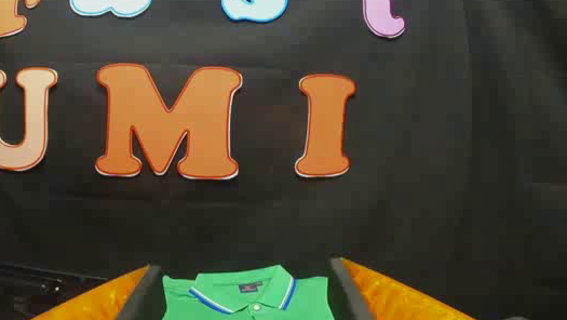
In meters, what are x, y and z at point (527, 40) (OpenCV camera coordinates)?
(0.902, -0.445, 0.948)

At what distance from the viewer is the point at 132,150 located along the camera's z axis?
0.85 m

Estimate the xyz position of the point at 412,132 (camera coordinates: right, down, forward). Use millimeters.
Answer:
(423, -93, 1085)

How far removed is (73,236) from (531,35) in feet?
5.48

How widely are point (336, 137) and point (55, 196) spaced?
2.709ft

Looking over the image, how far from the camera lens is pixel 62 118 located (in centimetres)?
78.5

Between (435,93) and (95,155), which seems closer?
(95,155)

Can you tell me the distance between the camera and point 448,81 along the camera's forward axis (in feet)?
3.67

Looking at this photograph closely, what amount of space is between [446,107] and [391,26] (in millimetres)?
375

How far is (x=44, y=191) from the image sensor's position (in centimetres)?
79.6

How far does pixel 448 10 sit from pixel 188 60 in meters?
1.00

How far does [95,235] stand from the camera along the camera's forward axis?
0.85 metres

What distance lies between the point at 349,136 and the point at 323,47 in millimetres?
314

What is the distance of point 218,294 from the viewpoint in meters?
0.52

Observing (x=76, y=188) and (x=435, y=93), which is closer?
(x=76, y=188)

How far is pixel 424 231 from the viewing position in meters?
1.15

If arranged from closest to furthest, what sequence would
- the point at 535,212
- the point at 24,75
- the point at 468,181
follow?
1. the point at 24,75
2. the point at 535,212
3. the point at 468,181

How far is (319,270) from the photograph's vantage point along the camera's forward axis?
1052mm

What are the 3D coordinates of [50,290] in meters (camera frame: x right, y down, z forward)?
(-0.435, 0.311, 0.516)

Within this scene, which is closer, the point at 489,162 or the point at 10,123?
the point at 10,123

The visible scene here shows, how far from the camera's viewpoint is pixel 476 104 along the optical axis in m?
1.14

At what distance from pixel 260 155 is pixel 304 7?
1.711 ft

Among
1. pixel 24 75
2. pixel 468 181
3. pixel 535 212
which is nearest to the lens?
pixel 24 75
